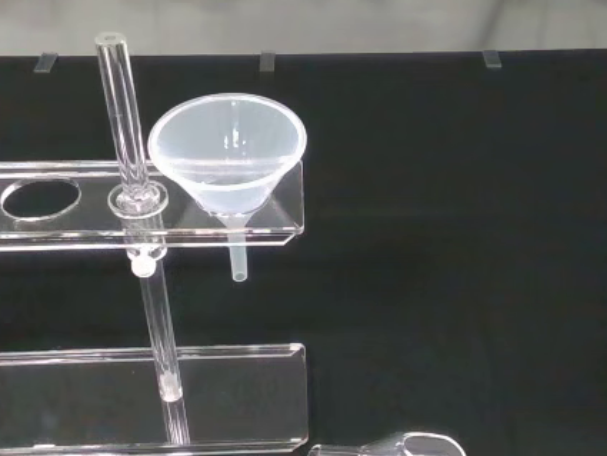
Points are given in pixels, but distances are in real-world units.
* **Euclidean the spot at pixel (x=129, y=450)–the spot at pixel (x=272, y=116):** 255 millimetres
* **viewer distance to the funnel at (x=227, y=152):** 534 millimetres
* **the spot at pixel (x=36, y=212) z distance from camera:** 536 millimetres
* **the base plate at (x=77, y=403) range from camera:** 637 millimetres
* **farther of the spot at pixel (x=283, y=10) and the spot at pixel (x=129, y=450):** the spot at pixel (x=283, y=10)
